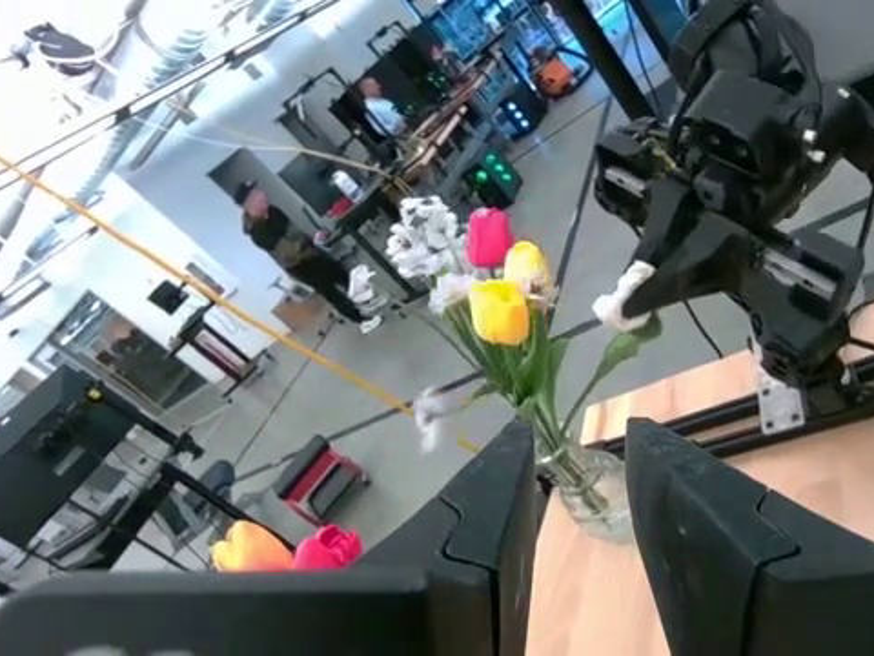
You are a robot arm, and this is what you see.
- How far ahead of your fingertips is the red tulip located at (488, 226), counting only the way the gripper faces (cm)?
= 31.0
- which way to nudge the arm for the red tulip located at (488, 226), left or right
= left
